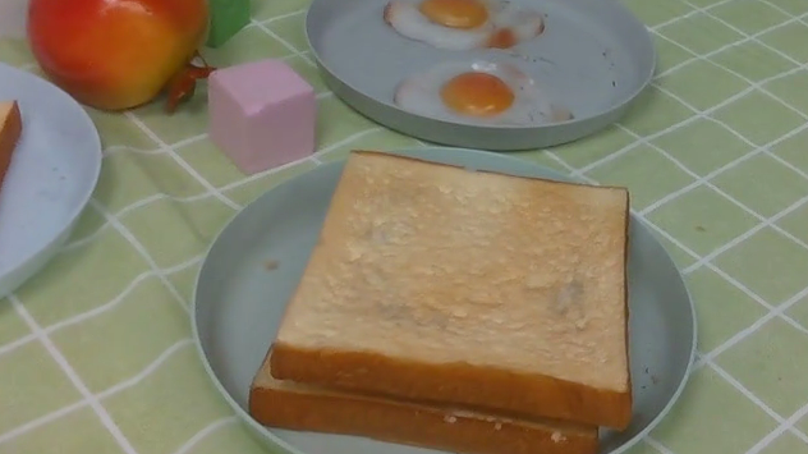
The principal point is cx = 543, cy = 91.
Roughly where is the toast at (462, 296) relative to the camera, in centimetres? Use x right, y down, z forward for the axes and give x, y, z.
(-2.8, 7.0, 39.5)

